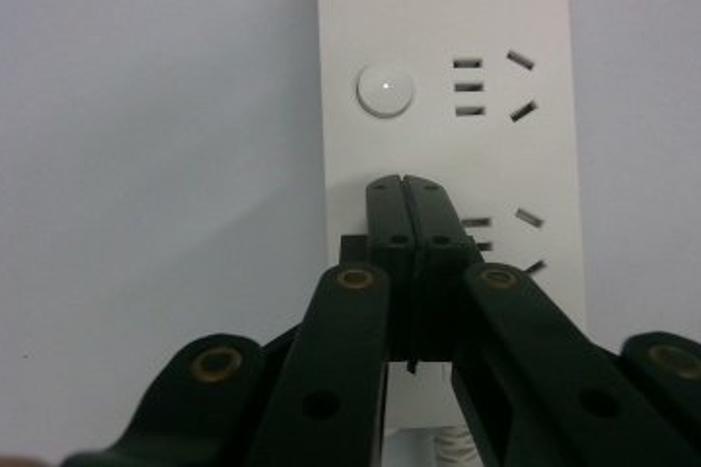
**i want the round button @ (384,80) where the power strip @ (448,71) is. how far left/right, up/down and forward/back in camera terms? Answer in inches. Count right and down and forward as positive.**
[0.7, -0.1, 0.1]

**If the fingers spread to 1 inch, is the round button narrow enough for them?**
yes

